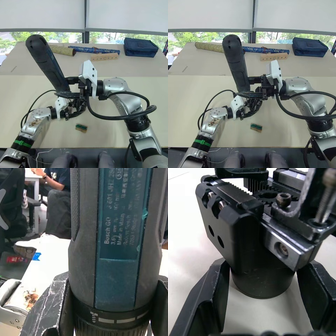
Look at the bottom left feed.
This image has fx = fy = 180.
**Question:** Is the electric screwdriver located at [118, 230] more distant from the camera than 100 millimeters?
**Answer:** No.

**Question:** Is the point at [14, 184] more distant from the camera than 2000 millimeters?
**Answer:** No.

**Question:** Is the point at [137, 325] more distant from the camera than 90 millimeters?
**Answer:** No.

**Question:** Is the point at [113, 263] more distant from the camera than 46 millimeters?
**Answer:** Yes.

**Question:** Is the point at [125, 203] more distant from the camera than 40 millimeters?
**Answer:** Yes.

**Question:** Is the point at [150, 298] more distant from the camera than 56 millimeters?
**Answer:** Yes.

